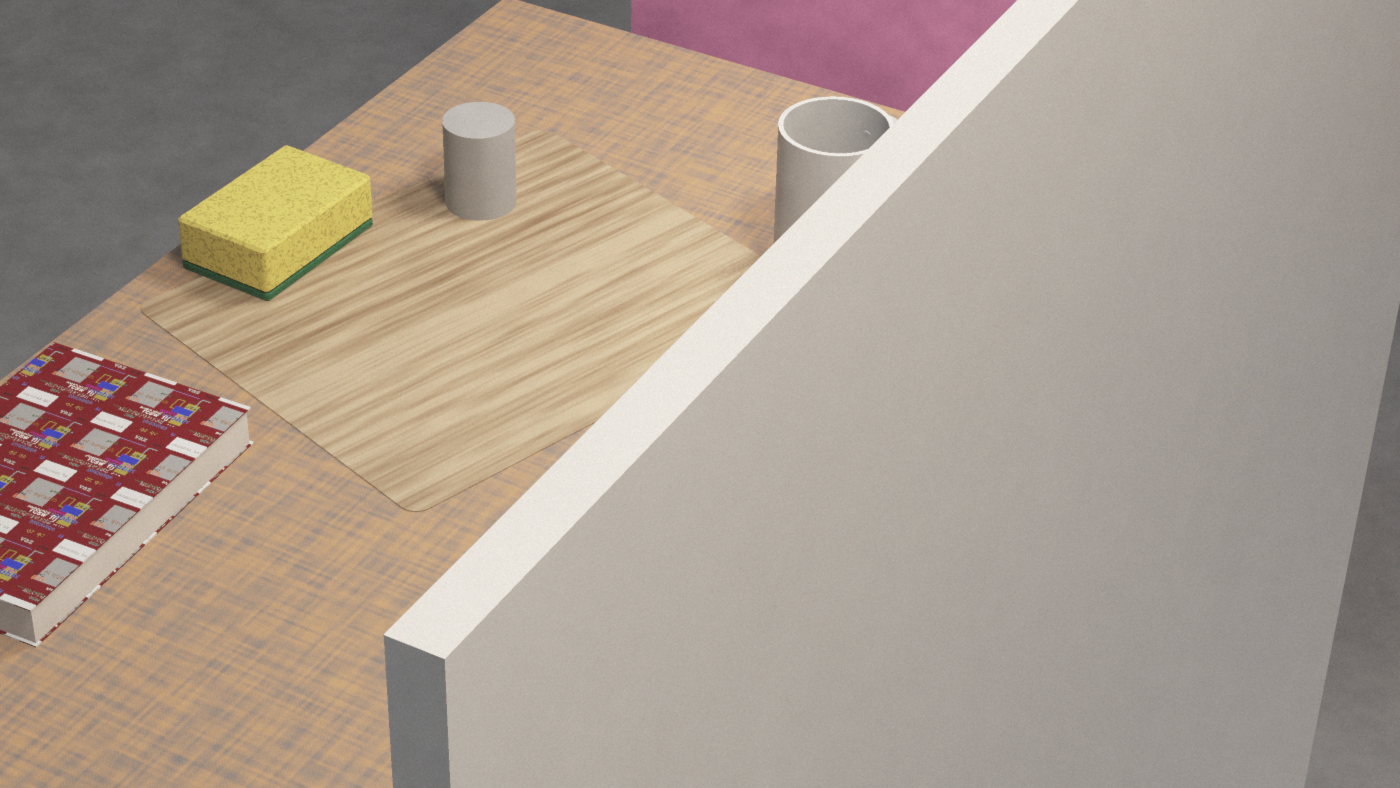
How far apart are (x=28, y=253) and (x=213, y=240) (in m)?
1.286

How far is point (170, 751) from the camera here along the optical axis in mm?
1451

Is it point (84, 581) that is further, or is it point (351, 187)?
point (351, 187)

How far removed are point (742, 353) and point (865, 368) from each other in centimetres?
11.4

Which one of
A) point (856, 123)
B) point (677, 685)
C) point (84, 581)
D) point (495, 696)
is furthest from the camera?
point (856, 123)

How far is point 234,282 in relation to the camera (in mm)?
1789

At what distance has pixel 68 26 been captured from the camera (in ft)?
11.154

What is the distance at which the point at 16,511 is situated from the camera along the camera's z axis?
1.566 meters

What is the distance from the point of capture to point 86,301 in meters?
2.928

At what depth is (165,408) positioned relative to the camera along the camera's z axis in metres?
1.646

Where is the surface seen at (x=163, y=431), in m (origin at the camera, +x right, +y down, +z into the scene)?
(-0.307, 0.021, 1.628)

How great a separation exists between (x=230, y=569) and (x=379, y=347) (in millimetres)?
224

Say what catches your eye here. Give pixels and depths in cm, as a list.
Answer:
- cylinder (479,160): 183.6 cm
- book (95,476): 159.2 cm

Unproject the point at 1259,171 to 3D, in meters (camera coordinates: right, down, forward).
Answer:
(0.281, -0.112, 1.428)

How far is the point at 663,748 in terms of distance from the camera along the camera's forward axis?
0.938m

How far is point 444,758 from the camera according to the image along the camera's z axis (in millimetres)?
795

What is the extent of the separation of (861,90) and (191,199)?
1.076 meters
